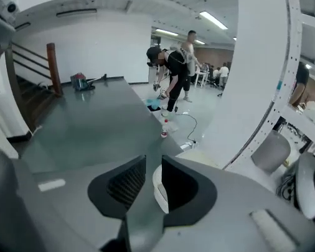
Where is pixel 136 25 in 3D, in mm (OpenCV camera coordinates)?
(-738, -3532, 2164)

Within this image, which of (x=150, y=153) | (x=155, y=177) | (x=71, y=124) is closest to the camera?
(x=155, y=177)

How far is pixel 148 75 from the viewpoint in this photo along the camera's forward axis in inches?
145.13

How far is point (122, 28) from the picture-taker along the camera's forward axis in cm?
209.0

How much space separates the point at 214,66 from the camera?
380.6cm

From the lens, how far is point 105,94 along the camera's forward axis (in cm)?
194.8

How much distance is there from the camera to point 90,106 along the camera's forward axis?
1498mm

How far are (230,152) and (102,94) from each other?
241.0cm

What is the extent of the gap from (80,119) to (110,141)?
2.404 feet

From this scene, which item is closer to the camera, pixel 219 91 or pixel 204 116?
pixel 204 116

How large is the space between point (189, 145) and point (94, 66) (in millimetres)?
3880

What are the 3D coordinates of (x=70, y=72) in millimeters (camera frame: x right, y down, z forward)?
(-3199, -1827, 2296)

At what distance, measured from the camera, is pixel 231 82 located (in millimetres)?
332

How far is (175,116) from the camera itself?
2.072 metres

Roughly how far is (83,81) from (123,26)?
2.407 m

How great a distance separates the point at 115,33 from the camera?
210.0 cm

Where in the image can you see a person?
(173, 76)

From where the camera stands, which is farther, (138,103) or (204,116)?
(204,116)

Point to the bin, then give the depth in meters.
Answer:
[159,190], 0.331 meters
